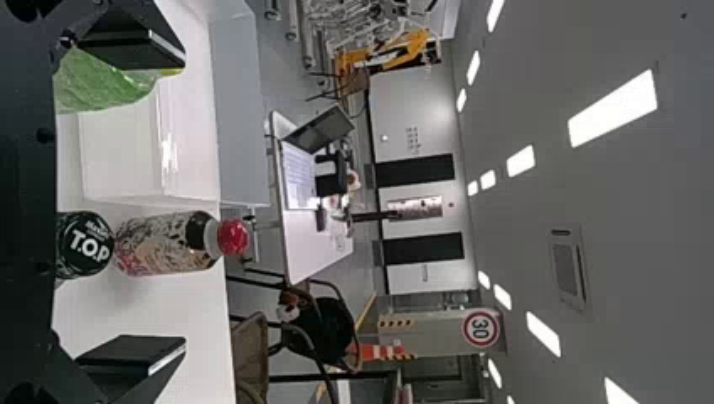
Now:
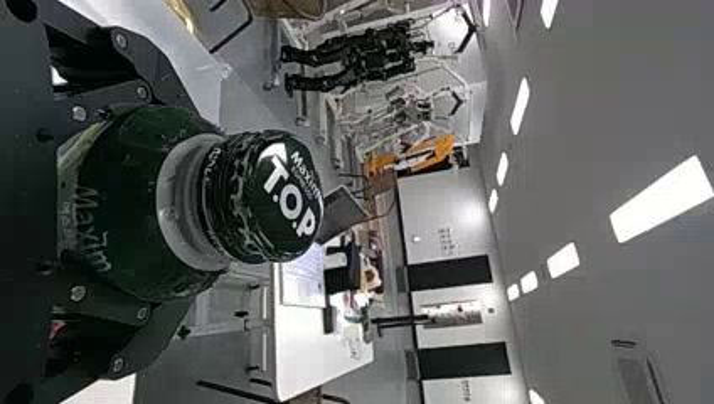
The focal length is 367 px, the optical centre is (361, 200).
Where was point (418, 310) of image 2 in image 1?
[385, 206]
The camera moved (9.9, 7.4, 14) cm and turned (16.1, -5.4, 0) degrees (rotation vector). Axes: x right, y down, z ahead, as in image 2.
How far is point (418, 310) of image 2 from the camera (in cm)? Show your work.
Same point in image 1: (385, 206)
Lens distortion: small
Corrected for the turn = (385, 206) rotated by (-16.1, 5.4, 0) degrees = (422, 313)
Disparity in x = 422 - 418 = 4 px, too small to triangulate
Depth ≈ 770.4 cm
